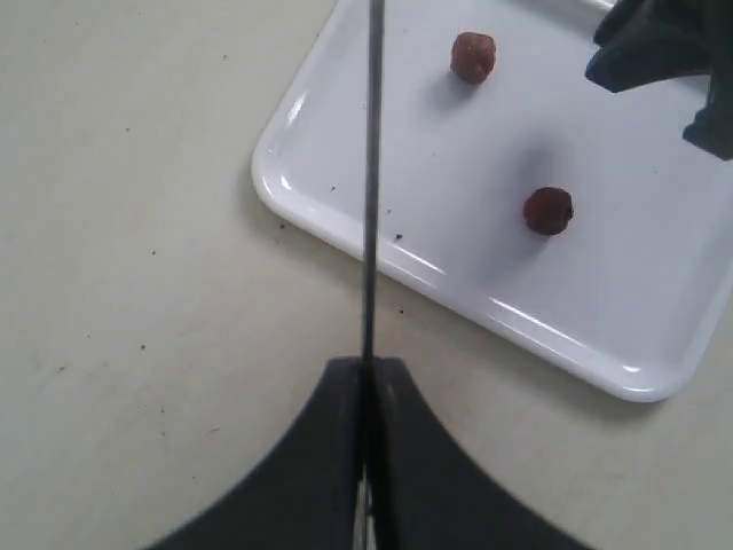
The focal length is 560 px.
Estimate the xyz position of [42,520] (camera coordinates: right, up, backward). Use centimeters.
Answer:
(-16.9, -14.3, -29.9)

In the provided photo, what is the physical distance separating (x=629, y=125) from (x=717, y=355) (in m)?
0.134

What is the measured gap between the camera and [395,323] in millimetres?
309

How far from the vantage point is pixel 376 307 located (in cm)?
31.1

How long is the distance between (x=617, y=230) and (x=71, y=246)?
30.5 cm

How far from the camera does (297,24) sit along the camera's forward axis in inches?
13.31

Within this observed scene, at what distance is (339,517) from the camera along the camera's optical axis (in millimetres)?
64

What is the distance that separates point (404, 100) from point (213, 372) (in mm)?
187

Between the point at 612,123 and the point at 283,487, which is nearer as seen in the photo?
the point at 283,487

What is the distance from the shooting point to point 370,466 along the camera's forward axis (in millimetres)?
103

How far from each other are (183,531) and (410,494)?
2.7 cm

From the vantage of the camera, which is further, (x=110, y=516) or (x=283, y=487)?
(x=110, y=516)

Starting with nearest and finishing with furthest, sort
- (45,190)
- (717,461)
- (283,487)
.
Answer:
(283,487) → (717,461) → (45,190)

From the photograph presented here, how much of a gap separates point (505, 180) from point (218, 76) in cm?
17.8

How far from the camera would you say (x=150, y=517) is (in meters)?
0.298

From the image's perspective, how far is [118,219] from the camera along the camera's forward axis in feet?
1.056

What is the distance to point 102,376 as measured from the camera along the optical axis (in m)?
0.309

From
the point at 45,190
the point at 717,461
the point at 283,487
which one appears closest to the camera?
the point at 283,487

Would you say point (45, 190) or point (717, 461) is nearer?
point (717, 461)

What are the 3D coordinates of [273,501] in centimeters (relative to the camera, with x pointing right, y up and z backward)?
(-1.1, -3.0, -6.7)

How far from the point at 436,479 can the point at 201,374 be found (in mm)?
256

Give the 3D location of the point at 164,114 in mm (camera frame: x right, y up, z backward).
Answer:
(-116, 79, -331)

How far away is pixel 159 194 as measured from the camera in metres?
0.324
